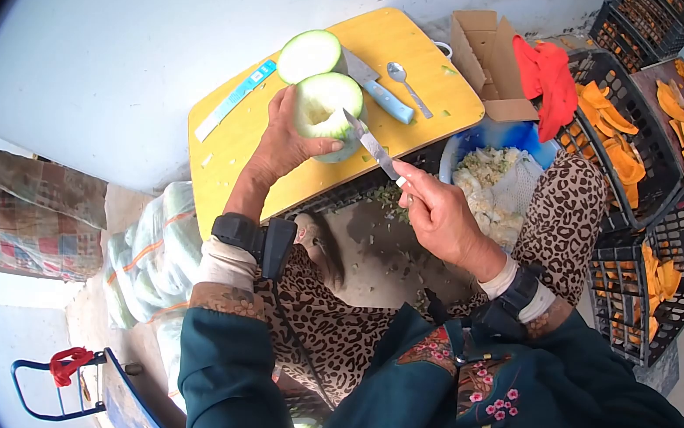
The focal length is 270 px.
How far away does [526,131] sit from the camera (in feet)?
1.859

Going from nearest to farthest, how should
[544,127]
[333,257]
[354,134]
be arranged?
1. [354,134]
2. [544,127]
3. [333,257]

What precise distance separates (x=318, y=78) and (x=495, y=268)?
1.136 feet

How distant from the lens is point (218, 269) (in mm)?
251

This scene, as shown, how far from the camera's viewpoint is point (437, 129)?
0.418m

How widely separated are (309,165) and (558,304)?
0.433m

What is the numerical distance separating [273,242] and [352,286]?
1.478 ft

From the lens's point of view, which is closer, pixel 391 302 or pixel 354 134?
pixel 354 134

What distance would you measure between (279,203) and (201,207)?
0.618 ft

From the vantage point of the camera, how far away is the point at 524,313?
9.65 inches

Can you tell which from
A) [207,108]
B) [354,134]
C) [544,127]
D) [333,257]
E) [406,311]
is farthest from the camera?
[333,257]

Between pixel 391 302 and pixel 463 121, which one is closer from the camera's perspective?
pixel 463 121

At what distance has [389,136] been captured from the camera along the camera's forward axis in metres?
0.435

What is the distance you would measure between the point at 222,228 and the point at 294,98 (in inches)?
7.93

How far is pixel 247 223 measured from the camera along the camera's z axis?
282mm

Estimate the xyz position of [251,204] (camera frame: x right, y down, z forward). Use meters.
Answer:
(-0.102, -0.011, 0.292)

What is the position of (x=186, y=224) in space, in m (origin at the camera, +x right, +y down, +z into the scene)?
(-0.393, 0.021, 0.596)

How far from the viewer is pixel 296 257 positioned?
54.5 centimetres

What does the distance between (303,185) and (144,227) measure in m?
0.580

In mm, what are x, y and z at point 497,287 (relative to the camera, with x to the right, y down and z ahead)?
(175, 82, 259)

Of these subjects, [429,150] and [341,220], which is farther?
[341,220]

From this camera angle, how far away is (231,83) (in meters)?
0.567

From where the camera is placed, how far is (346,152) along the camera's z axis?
1.256ft
